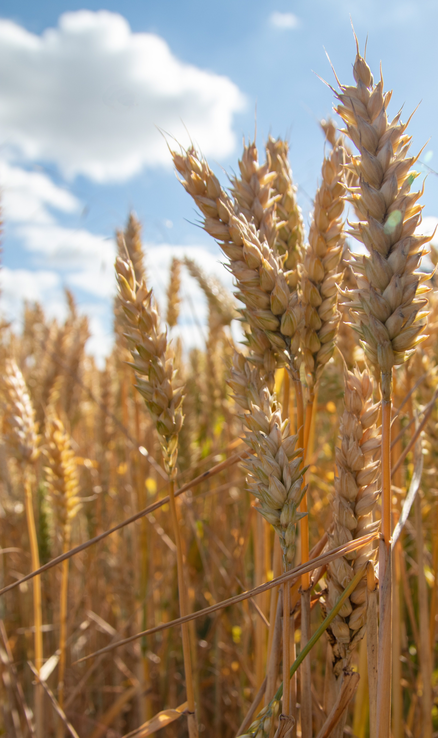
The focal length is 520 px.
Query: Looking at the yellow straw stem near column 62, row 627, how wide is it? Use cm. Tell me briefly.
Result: 0.3 centimetres
